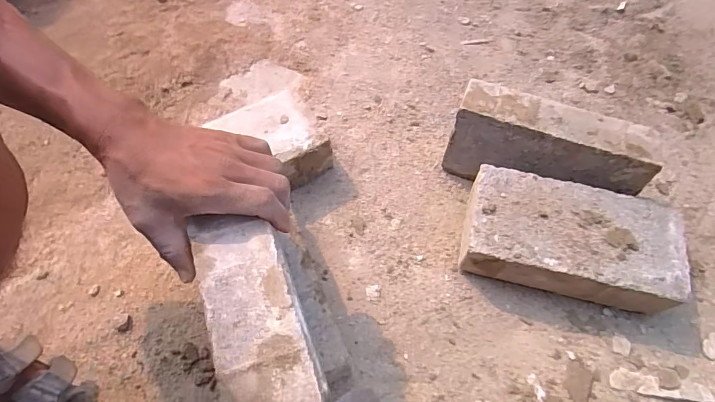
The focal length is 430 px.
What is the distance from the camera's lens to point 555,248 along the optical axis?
1.413 ft

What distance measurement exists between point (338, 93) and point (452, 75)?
0.177 m

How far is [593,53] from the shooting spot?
69.0cm

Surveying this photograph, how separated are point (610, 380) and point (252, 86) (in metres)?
0.568

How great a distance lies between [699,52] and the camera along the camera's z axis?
2.306 ft

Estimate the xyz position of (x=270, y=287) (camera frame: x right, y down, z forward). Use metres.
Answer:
(-0.061, 0.061, 0.302)

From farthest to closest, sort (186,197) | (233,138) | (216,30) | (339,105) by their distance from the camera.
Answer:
(216,30) → (339,105) → (233,138) → (186,197)

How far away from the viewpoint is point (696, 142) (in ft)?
1.927

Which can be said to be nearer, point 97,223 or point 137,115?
point 137,115

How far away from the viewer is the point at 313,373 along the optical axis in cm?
27.4

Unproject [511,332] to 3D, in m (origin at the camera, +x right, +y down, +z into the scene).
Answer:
(0.163, 0.139, 0.454)

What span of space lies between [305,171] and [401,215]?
12.7 cm

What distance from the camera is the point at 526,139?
46.3 centimetres

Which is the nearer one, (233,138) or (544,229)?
(233,138)

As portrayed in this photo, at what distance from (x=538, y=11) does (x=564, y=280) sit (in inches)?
21.01

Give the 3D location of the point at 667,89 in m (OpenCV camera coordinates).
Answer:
(0.467, -0.168, 0.646)

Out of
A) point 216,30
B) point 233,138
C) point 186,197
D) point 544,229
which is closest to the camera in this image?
point 186,197

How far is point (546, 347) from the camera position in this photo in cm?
44.8

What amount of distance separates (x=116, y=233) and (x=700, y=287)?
2.199 feet

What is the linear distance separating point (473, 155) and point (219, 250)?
32.1 cm

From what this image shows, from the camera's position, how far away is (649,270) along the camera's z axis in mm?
417

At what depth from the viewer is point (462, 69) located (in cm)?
66.0

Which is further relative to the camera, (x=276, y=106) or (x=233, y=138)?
(x=276, y=106)
